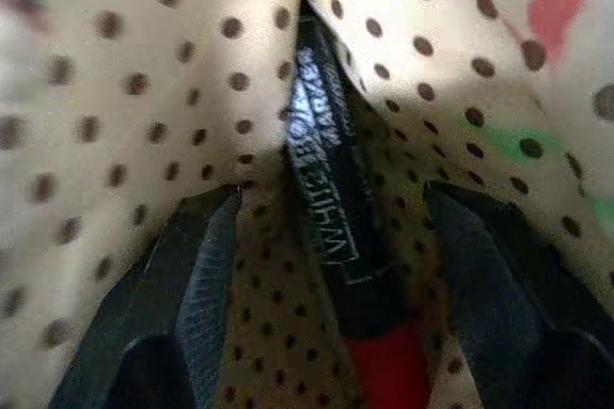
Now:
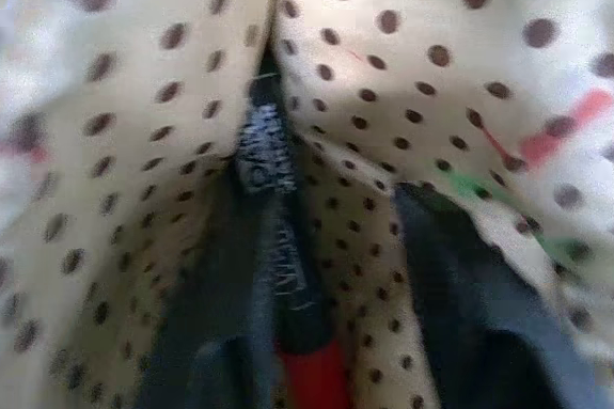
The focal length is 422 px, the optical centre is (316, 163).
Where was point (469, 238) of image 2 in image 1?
on the gripper
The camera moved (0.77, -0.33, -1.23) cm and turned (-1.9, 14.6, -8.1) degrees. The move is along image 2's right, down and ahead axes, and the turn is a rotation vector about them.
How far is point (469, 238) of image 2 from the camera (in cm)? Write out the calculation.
Same point in image 1: it moves with the camera, so can't triangulate
Depth: about 7.1 cm
